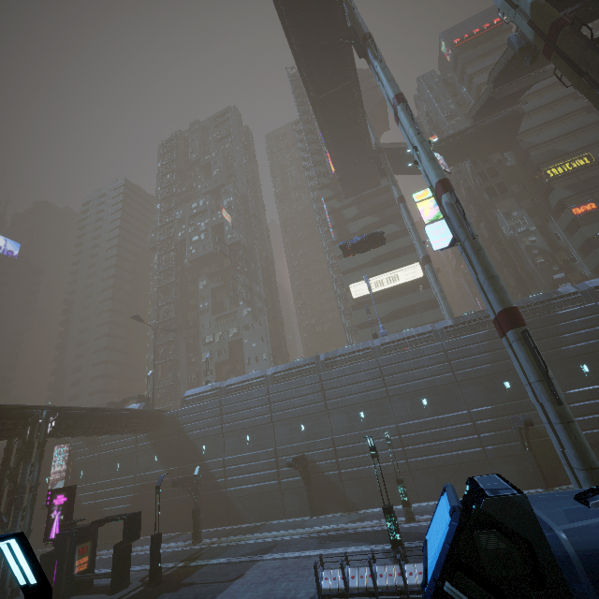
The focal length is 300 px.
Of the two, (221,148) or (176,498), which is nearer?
(176,498)

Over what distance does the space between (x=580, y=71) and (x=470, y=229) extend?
1380 cm

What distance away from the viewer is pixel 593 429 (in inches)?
862

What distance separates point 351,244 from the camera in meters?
29.7

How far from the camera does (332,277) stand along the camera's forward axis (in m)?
51.6

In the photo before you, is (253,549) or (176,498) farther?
(176,498)

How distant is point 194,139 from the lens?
76938 millimetres

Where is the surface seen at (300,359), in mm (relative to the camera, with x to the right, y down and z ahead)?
(154, 6639, 32938)

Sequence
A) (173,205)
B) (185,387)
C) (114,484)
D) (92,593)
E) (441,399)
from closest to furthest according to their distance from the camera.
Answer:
(92,593), (441,399), (114,484), (185,387), (173,205)

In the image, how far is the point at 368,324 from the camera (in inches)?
1724

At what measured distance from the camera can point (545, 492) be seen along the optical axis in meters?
20.6

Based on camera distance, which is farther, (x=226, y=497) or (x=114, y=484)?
(x=114, y=484)

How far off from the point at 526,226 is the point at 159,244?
216ft

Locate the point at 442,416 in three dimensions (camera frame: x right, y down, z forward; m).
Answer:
(12.11, 9.96, 25.41)

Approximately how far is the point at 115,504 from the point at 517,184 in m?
65.7

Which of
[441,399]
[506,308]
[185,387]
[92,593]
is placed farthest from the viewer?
[185,387]

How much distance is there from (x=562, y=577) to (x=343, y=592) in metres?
12.0

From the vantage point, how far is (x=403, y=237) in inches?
1829

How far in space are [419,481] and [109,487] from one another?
34452 mm

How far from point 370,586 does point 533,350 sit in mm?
12393

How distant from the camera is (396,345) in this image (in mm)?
29484

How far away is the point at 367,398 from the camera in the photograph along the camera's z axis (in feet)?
92.2

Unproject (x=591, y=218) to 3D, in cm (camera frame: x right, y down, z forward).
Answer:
(3445, -954, 3528)
